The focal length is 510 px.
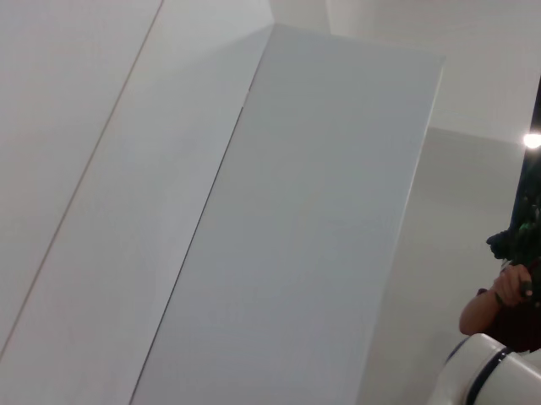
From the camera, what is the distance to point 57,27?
0.596 meters

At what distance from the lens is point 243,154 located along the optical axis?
44.47 inches

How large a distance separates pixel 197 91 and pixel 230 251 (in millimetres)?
327

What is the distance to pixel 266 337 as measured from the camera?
989 millimetres

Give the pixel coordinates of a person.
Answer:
(507, 295)

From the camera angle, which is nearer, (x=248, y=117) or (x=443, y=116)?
(x=248, y=117)

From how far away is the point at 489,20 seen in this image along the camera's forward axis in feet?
7.685

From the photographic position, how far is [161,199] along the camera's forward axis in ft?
2.985

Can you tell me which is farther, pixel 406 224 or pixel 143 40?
pixel 406 224

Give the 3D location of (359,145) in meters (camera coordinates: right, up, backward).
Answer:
(0.205, 0.129, -1.113)

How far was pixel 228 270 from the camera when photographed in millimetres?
1043

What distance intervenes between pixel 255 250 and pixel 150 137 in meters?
0.344

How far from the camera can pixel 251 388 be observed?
95.6cm

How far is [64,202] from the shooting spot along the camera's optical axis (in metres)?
0.671

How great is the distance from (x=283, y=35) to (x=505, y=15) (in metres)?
1.583

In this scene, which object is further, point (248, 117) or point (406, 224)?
point (406, 224)

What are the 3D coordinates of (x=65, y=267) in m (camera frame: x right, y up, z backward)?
(-0.269, -0.085, -0.700)

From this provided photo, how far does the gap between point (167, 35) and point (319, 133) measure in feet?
1.407
